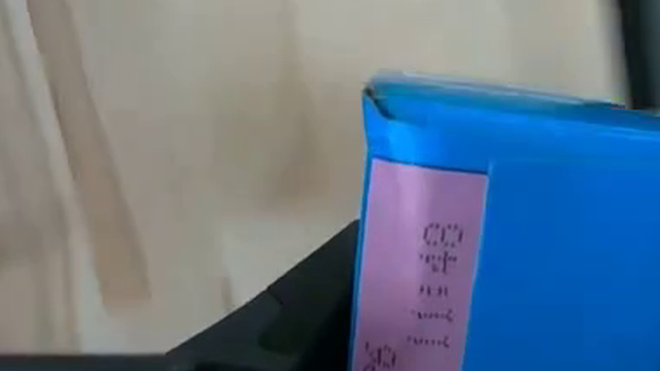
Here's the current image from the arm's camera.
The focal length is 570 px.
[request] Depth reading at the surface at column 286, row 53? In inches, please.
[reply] 8.5
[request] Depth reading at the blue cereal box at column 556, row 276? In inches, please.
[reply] 2.0
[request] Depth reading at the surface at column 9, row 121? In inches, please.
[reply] 8.2
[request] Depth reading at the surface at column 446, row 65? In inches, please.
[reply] 8.8
